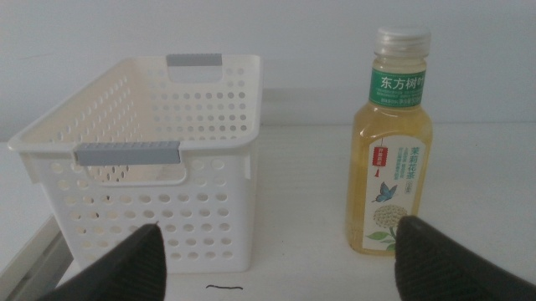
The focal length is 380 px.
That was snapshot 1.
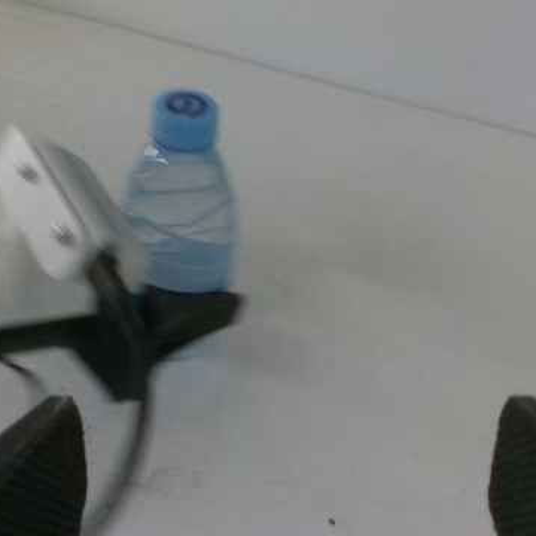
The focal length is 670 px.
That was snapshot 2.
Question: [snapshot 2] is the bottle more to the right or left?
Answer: left

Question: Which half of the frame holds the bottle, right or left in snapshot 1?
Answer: right

